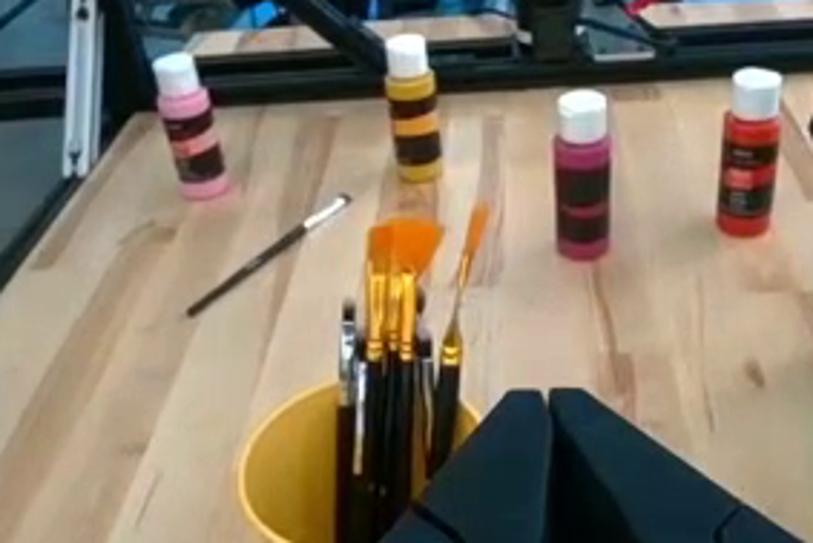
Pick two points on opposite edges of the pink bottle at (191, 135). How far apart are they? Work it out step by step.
True span ≈ 10.2 cm
Edge pixels: (170, 54), (208, 198)
Span in the image = √((208 - 170)² + (198 - 54)²) = 149 px
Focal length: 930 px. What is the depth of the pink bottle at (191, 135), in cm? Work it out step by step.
Depth = focal length · true span / span in the image = 930 · 10.2 / 149 = 63.7 cm
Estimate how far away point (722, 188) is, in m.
0.57
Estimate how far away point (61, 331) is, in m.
0.54
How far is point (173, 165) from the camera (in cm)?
71.1
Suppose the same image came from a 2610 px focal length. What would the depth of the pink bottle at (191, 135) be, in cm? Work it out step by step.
Depth = focal length · true span / span in the image = 2610 · 10.2 / 149 = 178.7 cm
